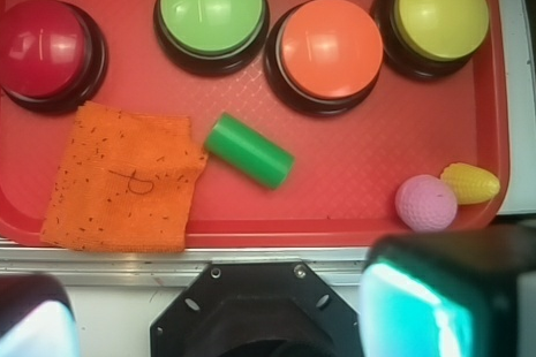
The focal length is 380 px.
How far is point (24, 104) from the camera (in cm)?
27.4
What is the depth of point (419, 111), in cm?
29.2
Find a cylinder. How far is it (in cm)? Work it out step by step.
Position in the image: (250, 149)
Edges: (212, 129), (287, 176)
Size in the image = √((287 - 212)² + (176 - 129)²) = 89 px
Physical size ≈ 6.1 cm
Distance from the camera = focal length × physical size / size in the image = 380 × 6.1 / 89 = 26.0 cm
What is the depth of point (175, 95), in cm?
29.0
